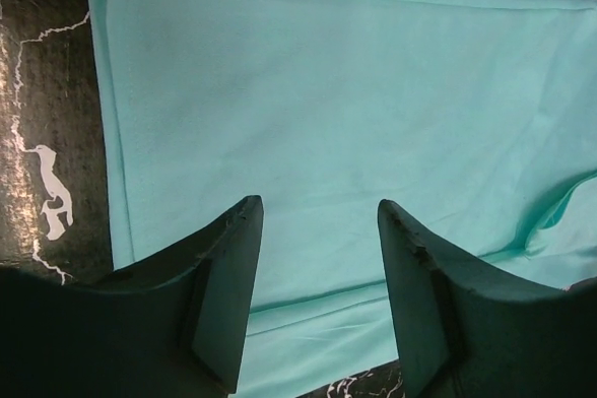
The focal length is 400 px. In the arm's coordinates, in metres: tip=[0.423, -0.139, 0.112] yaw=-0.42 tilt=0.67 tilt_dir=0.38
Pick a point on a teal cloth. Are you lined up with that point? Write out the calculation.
Teal cloth: at (327, 90)
Going straight down, the gripper lands at: (239, 131)
Error right in the picture ≈ 0.056 m
Error up in the picture ≈ 0.019 m
Picture right, in the arm's axes = (cos(yaw), sin(yaw)) = (cos(-0.42), sin(-0.42)) = (0.913, -0.408)
Picture up, in the arm's axes = (-sin(yaw), cos(yaw)) = (0.408, 0.913)
Move = error right × picture right + error up × picture up = 0.056 × (0.913, -0.408) + 0.019 × (0.408, 0.913) = (0.059, -0.006) m
Target = tip + move = (0.423, -0.139) + (0.059, -0.006) = (0.482, -0.145) m
Length of the move = √(0.059² + (-0.006)²) = 0.059 m
Lined up (within 0.02 m)? 0.059 ≥ 0.02, so no
